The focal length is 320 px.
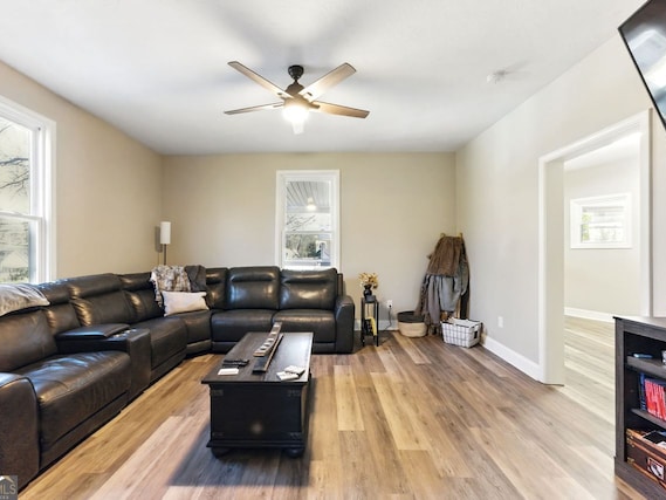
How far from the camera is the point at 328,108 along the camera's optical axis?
8.69ft

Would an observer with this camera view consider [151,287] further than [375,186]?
No

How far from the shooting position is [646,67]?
1.74 meters

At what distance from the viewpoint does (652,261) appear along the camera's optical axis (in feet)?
6.47

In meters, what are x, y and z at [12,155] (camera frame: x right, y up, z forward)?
(-2.72, 0.80, 2.55)

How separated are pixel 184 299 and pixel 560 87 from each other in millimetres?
4312

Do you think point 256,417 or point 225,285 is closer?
point 256,417

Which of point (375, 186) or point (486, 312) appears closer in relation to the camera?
point (486, 312)

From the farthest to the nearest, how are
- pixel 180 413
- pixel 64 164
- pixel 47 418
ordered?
1. pixel 64 164
2. pixel 180 413
3. pixel 47 418

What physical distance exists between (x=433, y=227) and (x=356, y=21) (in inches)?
134

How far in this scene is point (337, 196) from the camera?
4848mm

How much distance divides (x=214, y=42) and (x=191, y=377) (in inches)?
111

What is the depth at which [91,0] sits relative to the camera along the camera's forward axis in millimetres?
1771

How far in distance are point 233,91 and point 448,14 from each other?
1846 millimetres

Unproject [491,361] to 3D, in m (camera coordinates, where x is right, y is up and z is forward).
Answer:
(1.69, -1.20, 3.50)

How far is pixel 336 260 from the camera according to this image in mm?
4867

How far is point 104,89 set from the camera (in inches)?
109

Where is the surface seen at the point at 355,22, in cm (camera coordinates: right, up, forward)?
(14, 144, 202)

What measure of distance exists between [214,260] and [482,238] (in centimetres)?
384

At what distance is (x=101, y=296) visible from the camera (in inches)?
118

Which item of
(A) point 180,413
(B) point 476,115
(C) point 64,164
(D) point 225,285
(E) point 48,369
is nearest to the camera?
(E) point 48,369

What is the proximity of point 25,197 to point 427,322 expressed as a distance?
4.75 meters

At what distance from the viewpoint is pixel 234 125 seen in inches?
145
